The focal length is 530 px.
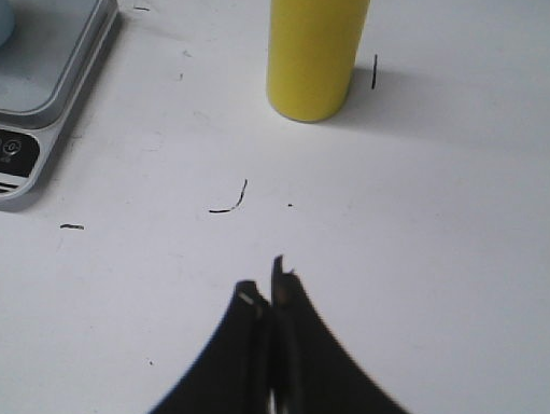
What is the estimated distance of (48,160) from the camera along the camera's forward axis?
362 millimetres

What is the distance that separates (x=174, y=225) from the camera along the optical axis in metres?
0.364

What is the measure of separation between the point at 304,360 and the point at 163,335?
10.42 inches

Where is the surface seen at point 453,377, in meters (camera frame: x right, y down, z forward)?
(0.106, 0.101, 0.327)

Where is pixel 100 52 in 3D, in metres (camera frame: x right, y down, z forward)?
(-0.143, -0.126, 0.425)

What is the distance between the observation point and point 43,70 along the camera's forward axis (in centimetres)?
37.1

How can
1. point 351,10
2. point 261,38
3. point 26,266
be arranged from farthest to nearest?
1. point 261,38
2. point 26,266
3. point 351,10

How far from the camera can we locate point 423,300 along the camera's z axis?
349 mm

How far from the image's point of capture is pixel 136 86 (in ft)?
1.367

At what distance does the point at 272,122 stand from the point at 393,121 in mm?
95

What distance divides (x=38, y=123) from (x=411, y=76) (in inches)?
11.57

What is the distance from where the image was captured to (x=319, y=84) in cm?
37.1

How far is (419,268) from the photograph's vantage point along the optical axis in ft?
1.179

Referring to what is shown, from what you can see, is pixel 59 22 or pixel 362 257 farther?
pixel 59 22

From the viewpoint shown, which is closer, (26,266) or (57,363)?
(57,363)

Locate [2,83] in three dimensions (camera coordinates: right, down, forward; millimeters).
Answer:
(-191, -86, 364)

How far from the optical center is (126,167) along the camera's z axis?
382 millimetres

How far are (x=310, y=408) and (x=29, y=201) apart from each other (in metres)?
0.344

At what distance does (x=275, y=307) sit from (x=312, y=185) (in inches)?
11.41

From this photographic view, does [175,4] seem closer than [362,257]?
No

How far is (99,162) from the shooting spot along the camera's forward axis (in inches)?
15.05

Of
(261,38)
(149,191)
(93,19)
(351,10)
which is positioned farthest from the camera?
(261,38)

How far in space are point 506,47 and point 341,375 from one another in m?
0.458
